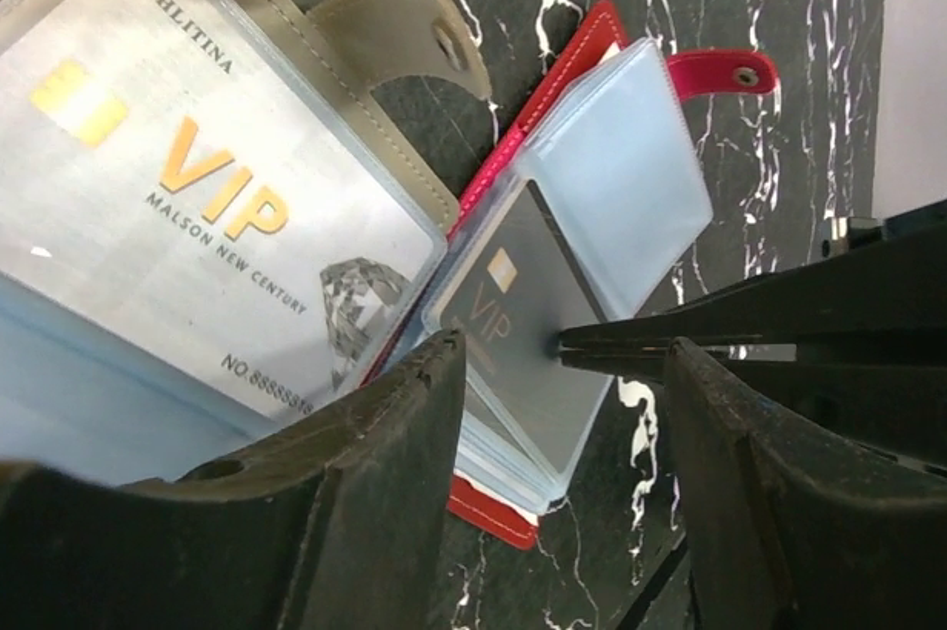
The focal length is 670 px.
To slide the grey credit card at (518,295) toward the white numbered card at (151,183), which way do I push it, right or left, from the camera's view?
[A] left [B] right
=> [A]
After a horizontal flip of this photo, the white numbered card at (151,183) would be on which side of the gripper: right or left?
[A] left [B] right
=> [B]
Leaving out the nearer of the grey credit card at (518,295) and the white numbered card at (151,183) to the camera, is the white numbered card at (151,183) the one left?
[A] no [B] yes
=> [A]
